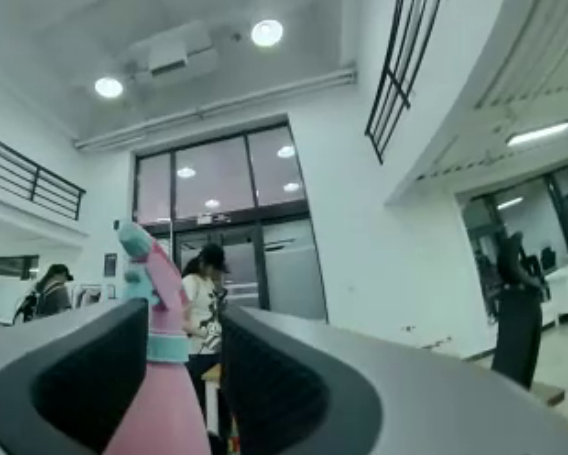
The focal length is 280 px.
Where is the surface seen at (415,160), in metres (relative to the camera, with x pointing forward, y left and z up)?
(3.380, -1.621, 0.746)

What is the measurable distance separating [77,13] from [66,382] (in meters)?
4.710

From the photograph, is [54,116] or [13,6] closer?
[13,6]

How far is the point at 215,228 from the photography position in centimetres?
479.7

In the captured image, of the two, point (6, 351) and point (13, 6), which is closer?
point (6, 351)

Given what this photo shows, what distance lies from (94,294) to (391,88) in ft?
17.589

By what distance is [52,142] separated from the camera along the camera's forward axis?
380.9 cm

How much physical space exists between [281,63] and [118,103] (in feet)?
10.531

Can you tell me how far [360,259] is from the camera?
427.6 cm

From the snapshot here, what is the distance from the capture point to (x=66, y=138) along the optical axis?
4200 mm

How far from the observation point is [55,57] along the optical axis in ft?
9.329

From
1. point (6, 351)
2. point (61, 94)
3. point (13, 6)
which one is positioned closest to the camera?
point (6, 351)

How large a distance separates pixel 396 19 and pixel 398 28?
115 mm

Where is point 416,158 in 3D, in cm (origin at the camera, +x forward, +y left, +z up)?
(332.0, -161.9, 75.3)

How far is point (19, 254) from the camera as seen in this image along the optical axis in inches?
156.37

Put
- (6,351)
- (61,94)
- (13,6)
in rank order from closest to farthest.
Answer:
(6,351) → (13,6) → (61,94)

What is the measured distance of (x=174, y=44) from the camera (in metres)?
3.507

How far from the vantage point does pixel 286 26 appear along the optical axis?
3847 mm

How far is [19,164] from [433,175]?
254.94 inches

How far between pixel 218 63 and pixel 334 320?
4.478 meters

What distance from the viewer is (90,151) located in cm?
472.7

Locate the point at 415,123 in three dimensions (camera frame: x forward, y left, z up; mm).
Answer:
(3171, -1592, 1129)
